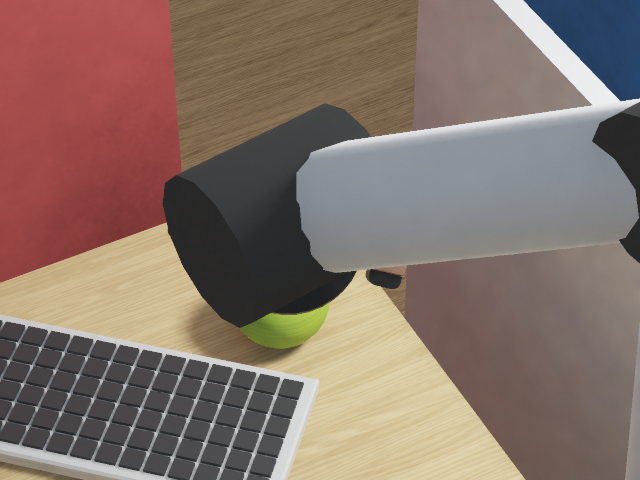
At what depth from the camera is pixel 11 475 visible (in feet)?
4.567

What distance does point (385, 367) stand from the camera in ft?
4.806

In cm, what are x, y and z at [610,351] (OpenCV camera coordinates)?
(22.8, 8.7, 146.6)

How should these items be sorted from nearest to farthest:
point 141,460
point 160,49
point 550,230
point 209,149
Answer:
point 550,230, point 141,460, point 160,49, point 209,149

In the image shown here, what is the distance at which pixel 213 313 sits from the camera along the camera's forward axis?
4.938 feet

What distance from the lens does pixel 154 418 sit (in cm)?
140.8

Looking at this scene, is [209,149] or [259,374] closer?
[259,374]

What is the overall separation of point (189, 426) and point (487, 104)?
0.359 metres

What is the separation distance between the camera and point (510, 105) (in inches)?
58.16

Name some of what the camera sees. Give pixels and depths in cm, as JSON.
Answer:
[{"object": "keyboard", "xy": [142, 409], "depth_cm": 141.4}]

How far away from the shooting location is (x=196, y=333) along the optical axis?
1.490 m

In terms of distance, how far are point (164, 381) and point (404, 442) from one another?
0.189m

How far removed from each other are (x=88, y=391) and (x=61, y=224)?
21.51 inches

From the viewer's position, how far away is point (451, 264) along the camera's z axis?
5.563 ft

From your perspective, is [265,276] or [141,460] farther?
[141,460]

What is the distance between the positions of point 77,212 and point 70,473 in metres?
0.602

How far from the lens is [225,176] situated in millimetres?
739

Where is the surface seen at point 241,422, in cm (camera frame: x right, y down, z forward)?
(-5.9, 13.7, 140.5)
